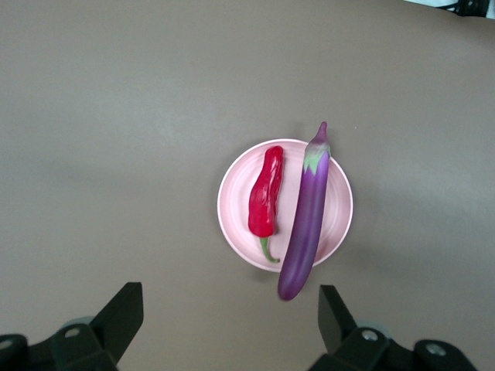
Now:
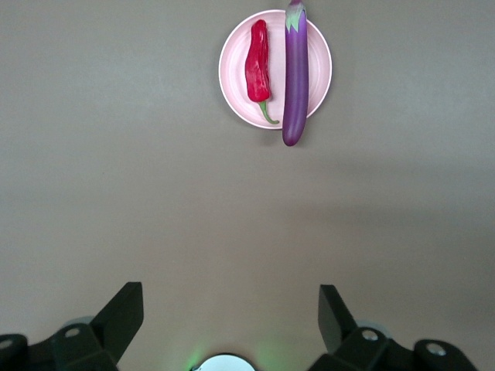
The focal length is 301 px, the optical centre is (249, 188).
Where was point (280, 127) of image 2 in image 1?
[278, 270]
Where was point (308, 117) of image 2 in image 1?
[314, 265]
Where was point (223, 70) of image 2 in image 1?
[225, 192]
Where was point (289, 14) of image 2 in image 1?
[309, 153]
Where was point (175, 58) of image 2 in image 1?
[173, 164]
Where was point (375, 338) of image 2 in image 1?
on the gripper
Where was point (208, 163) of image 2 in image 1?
[188, 286]
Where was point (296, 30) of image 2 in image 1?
[314, 173]
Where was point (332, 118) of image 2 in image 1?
[342, 266]
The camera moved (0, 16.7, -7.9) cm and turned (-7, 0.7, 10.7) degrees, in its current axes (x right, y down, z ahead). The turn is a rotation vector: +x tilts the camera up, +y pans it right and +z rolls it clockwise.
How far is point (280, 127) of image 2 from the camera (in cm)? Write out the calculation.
Match in image 1: (278, 270)
Lens distortion: small
Corrected for the turn = (278, 270) rotated by (7, -0.7, -10.7) degrees = (285, 225)
Shift in y = 225 - 127 = 98 px
Pixels from centre = 225 - 188 = 37 px
Depth = (focal length * move down - pixels from centre * move ahead) / shift = (301 * 16.7 - 37 * (-7.9)) / 98 = (5026.7 - (-292.3)) / 98 = 5319 / 98 = 54.3 cm
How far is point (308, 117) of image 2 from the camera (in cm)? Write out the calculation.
Match in image 1: (314, 265)
Lens distortion: small
Corrected for the turn = (314, 265) rotated by (7, -0.7, -10.7) degrees = (318, 214)
Shift in y = 214 - 117 = 97 px
Pixels from centre = 214 - 188 = 26 px
Depth = (focal length * move down - pixels from centre * move ahead) / shift = (301 * 16.7 - 26 * (-7.9)) / 97 = (5026.7 - (-205.4)) / 97 = 5232.1 / 97 = 53.9 cm
